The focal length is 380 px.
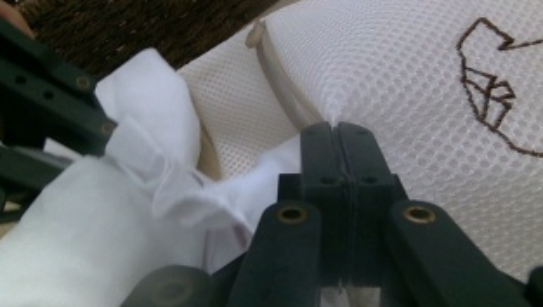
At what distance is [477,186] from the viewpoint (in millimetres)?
131

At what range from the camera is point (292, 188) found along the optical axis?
9.3cm

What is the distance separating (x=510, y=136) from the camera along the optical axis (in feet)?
0.425

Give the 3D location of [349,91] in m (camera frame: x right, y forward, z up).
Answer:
(0.030, 0.142, 0.024)

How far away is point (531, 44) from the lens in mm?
140

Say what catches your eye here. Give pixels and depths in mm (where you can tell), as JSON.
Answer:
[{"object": "bag", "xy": [418, 87], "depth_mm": 137}, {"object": "puffy cloth", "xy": [82, 236]}]

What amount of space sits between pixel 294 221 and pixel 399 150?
0.259ft

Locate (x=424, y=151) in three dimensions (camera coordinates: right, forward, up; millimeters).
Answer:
(57, 137, 1)

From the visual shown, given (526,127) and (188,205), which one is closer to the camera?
(526,127)

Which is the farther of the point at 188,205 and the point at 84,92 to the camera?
the point at 188,205

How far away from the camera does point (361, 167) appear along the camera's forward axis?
0.090m

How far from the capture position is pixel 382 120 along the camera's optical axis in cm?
13.8

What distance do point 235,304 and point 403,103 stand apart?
10.7cm

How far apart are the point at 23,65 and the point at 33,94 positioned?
14mm

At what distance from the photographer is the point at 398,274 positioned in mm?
73

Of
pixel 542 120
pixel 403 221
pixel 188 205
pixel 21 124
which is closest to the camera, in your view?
pixel 403 221

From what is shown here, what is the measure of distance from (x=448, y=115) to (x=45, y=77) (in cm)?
15.3

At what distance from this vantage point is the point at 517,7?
0.477 feet
